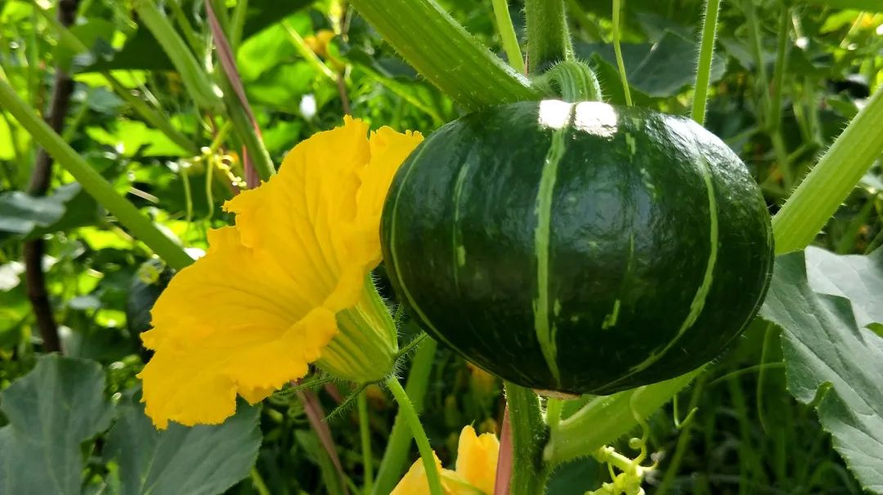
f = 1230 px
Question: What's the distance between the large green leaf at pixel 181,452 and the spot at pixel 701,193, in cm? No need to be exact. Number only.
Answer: 33

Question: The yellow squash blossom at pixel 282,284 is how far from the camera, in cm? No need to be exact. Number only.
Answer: 51

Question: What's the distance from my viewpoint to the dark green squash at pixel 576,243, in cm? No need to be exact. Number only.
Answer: 42

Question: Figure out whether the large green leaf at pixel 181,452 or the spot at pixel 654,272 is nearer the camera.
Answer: spot at pixel 654,272

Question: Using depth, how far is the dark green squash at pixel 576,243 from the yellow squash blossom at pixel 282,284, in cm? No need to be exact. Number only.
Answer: 14

